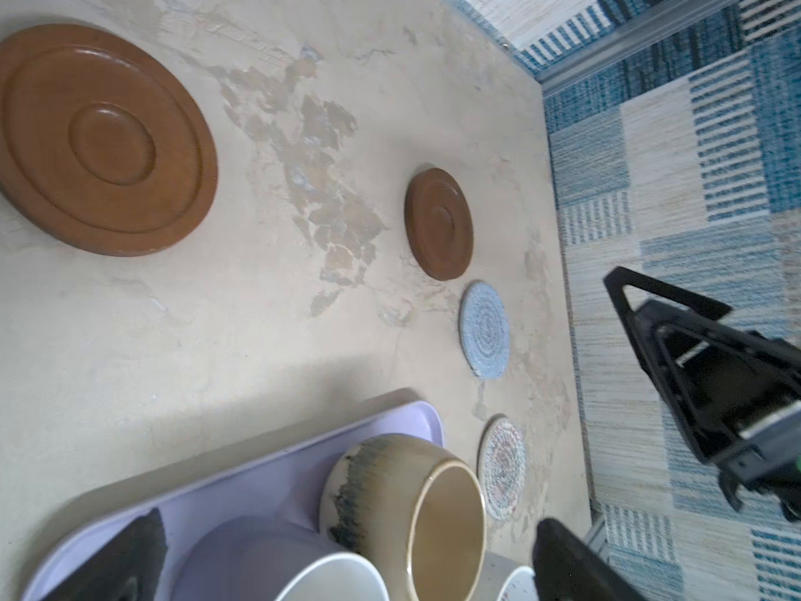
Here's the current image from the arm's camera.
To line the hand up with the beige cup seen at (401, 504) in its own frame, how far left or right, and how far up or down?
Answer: 3.2 cm right, 9.4 cm down
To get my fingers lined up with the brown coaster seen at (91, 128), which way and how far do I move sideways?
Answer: 12.9 cm left
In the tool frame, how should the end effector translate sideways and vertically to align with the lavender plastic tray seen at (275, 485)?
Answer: 4.5 cm left, 11.7 cm down
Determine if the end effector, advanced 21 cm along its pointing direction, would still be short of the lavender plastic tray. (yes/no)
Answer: no
